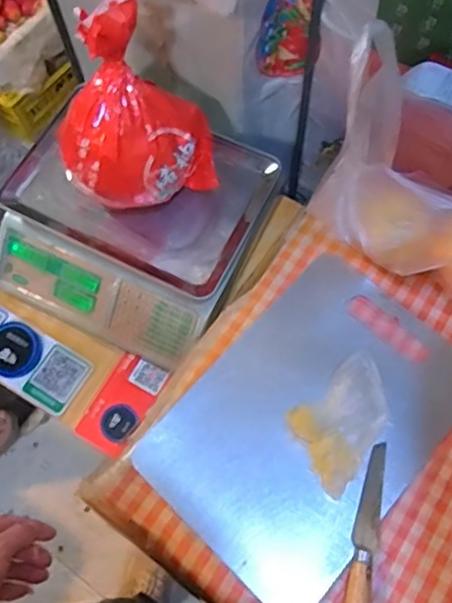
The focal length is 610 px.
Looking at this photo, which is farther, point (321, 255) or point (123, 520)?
point (321, 255)

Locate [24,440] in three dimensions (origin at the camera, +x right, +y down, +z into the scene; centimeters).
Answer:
(-48.8, 33.7, 151.7)

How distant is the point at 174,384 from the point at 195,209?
26.3 centimetres

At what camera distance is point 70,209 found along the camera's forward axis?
867 millimetres

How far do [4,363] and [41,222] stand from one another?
0.675 ft

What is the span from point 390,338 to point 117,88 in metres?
0.42

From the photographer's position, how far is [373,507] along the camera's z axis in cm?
63.2

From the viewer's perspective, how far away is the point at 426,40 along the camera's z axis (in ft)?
2.37

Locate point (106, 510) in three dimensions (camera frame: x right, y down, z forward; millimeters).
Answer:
(-124, 217, 654)

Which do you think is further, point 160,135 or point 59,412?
point 59,412

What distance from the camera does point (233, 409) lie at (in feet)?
2.22

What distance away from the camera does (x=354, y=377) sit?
645mm

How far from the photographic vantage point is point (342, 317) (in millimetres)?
715

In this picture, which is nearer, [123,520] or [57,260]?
[123,520]

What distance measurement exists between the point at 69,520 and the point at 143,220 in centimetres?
90.8

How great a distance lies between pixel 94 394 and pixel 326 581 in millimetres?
412

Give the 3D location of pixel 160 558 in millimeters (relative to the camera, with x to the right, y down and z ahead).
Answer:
(-66, 259, 636)

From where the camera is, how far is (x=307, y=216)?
0.76 m

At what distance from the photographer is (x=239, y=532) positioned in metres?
0.63

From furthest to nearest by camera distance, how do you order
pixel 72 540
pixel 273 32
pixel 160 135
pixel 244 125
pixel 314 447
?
1. pixel 72 540
2. pixel 244 125
3. pixel 273 32
4. pixel 160 135
5. pixel 314 447

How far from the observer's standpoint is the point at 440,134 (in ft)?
1.90

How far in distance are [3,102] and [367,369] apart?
986 millimetres

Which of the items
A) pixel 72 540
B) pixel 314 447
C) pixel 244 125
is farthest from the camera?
pixel 72 540
